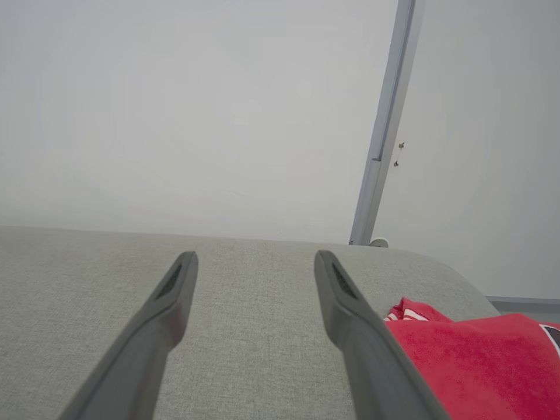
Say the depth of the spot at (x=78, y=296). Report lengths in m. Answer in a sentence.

As far as I can tell, the spot at (x=78, y=296) is 0.290 m from the camera.

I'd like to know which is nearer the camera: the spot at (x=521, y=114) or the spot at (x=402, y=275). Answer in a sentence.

Between the spot at (x=402, y=275) and the spot at (x=521, y=114), the nearer to the camera turns out to be the spot at (x=402, y=275).

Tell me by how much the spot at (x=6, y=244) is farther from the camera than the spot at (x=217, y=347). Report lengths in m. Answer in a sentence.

The spot at (x=6, y=244) sits deeper in the scene than the spot at (x=217, y=347), by 0.114 m.

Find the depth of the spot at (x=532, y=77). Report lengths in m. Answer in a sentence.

The spot at (x=532, y=77) lies at roughly 0.606 m from the camera.

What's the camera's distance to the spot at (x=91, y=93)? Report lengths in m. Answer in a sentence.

The spot at (x=91, y=93) appears at a camera distance of 0.494 m.

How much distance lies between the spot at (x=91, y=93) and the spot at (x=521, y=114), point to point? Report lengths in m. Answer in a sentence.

The distance from the spot at (x=91, y=93) to the spot at (x=521, y=114) is 0.854 m.

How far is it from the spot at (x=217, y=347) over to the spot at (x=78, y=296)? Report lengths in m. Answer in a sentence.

The spot at (x=78, y=296) lies at a distance from the spot at (x=217, y=347) of about 0.166 m.

